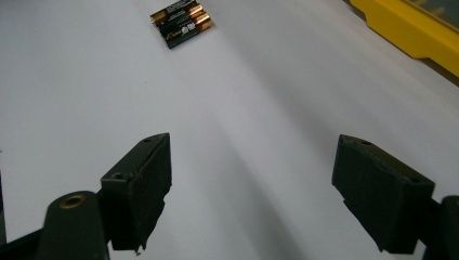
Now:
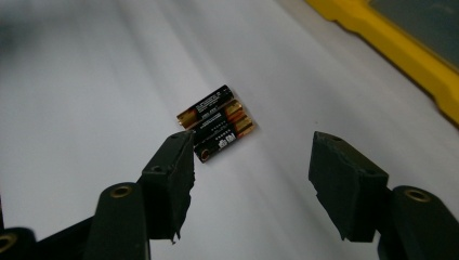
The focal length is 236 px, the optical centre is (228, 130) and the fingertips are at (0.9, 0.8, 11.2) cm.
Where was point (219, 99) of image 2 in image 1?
[185, 3]
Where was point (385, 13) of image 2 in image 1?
out of view
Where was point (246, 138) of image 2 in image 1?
[206, 32]
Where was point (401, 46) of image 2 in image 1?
out of view
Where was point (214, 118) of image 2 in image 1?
[179, 14]
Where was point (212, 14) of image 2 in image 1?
out of view
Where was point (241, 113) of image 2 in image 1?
[202, 11]
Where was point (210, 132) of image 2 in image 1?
[176, 24]
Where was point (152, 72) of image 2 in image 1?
out of view
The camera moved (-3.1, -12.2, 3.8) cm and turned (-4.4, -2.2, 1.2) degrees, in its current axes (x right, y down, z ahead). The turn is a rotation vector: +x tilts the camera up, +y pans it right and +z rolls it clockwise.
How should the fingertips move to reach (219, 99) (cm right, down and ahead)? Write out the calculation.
In image 1: (185, 3)
Lens distortion: small
Corrected for the turn = (185, 3) rotated by (4.4, 2.2, -1.2) degrees = (190, -20)
Shift in y = -20 - 99 = -119 px
Pixels from centre = -20 - 130 = -150 px
Depth = (focal length * move down - pixels from centre * move ahead) / shift = (236 * (-12.2) - (-150) * 3.8) / (-119) = (-2879.2 - (-570)) / (-119) = -2309.2 / (-119) = 19.4 cm
Right of the camera = (x - centre x) * depth / focal length = (219 - 228) * 19.4 / 236 = -0.7 cm
Down from the camera = (y - centre y) * depth / focal length = (99 - 130) * 19.4 / 236 = -2.5 cm
Offset = (right, down, depth) - fingertips = (-0.7, -2.5, 19.4) - (0.9, 0.8, 11.2) = (-1.6, -3.3, 8.2) cm
Between the fingers? no
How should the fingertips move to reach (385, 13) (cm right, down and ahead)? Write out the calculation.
In image 1: out of view, so can't triangulate
Depth by eye: about 17.4 cm
Right of the camera: about 11.7 cm
Down from the camera: about -8.8 cm
Offset = (right, down, depth) - fingertips = (11.7, -8.8, 17.4) - (0.9, 0.8, 11.2) = (10.8, -9.6, 6.2) cm
Between the fingers? no
